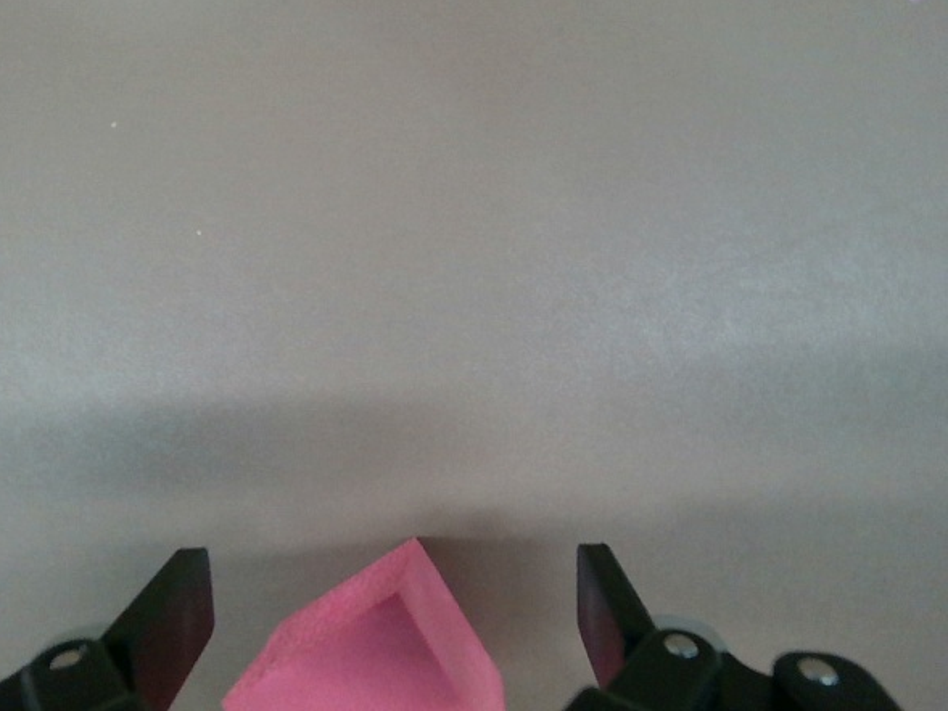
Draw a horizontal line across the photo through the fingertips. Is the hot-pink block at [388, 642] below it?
yes
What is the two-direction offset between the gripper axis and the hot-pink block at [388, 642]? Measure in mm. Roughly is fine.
left by 2 millimeters, then down by 27 millimeters
